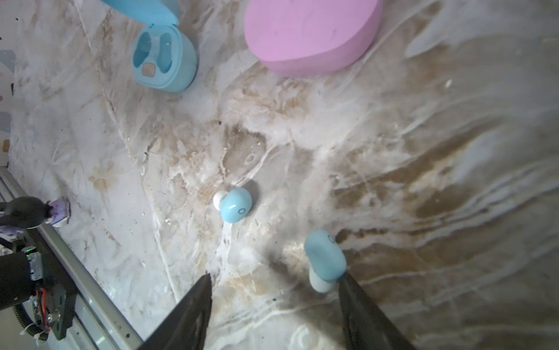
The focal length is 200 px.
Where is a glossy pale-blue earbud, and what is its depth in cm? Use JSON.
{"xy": [233, 203], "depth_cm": 11.1}
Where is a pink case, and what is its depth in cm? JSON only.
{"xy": [307, 38], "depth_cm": 7.9}
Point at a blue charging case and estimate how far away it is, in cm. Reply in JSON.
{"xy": [164, 60], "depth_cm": 13.6}
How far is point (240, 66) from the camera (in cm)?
12.5
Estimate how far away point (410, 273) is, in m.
0.084
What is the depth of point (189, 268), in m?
0.147
